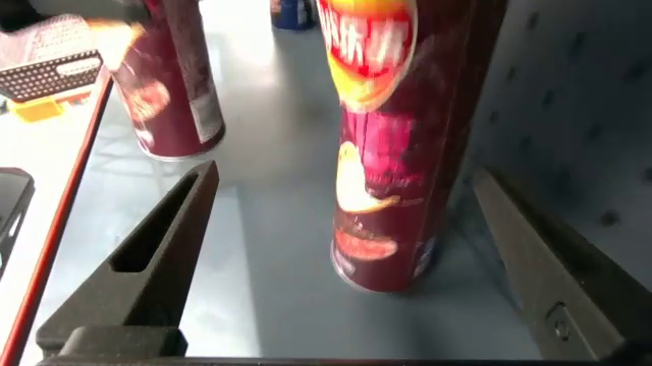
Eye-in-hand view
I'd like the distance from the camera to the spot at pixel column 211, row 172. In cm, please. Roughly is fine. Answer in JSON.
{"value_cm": 12}
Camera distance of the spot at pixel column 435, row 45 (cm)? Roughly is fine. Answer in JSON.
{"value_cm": 10}
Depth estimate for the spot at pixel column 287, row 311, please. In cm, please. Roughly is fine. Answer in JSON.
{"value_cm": 22}
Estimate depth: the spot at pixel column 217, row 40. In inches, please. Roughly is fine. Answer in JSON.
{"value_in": 21}
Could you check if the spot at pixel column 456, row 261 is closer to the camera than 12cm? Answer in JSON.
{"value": false}
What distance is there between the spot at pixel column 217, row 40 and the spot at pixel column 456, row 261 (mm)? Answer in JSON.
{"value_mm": 482}
